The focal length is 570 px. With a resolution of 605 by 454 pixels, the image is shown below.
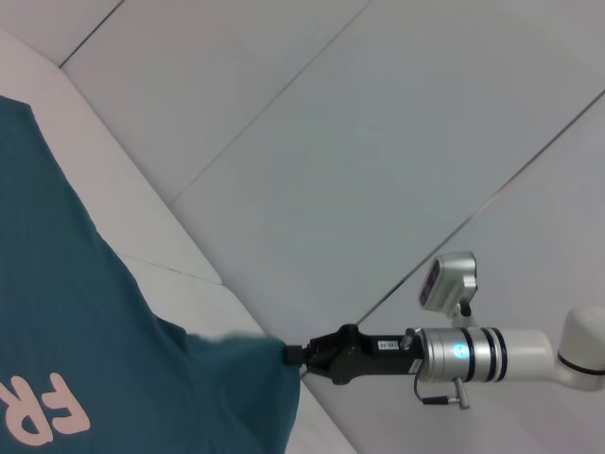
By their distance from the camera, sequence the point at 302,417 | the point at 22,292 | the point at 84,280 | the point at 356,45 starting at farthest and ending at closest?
the point at 356,45 > the point at 302,417 > the point at 84,280 > the point at 22,292

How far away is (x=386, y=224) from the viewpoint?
87.8 cm

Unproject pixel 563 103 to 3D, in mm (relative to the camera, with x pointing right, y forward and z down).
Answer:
(380, 827, -181)

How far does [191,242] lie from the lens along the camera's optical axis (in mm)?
944

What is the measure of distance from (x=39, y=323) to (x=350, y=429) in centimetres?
54.2

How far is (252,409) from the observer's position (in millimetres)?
586

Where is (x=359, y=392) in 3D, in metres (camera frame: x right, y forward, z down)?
(0.093, 0.847, 0.237)

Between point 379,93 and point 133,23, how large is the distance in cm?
49.7

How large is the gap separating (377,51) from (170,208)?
1.427ft

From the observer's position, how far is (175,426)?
1.535ft

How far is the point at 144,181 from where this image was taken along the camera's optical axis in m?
0.999

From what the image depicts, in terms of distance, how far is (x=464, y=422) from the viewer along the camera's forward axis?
31.58 inches

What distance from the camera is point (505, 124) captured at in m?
0.848

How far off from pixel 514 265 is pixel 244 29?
1.970 ft

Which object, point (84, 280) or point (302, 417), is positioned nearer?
point (84, 280)

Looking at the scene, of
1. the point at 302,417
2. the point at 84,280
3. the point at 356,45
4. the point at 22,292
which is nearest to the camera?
the point at 22,292

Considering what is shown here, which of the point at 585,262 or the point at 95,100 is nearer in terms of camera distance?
the point at 585,262

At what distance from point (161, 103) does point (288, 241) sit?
0.361m

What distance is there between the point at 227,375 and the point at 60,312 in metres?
0.189

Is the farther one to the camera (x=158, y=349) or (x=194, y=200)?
(x=194, y=200)

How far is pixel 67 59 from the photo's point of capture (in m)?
1.115

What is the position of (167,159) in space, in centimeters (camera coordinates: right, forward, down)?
(-22.7, 102.2, -12.6)

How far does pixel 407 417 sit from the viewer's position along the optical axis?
823 mm
